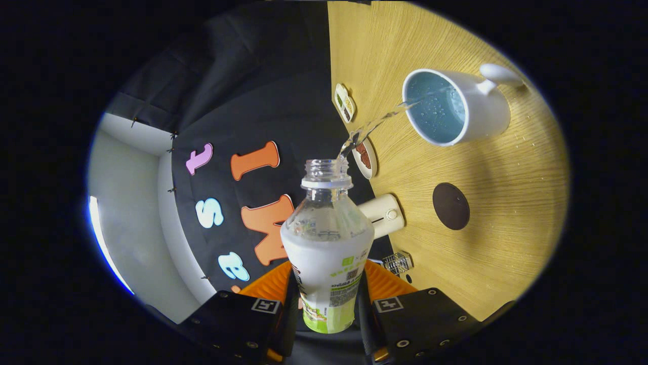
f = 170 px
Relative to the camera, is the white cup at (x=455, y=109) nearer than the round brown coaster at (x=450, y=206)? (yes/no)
Yes.
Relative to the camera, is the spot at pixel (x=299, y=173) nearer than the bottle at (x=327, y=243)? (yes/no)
No.
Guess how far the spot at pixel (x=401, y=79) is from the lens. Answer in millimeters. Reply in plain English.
Looking through the camera, the spot at pixel (x=401, y=79) is about 219 mm away.
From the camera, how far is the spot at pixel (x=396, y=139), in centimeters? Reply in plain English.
From the lens, the spot at pixel (x=396, y=139) is about 35.8 cm away.
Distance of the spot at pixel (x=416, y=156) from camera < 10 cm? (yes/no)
No.
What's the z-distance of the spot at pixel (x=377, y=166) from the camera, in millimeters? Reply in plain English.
From the viewpoint of this photo, the spot at pixel (x=377, y=166) is 547 mm away.
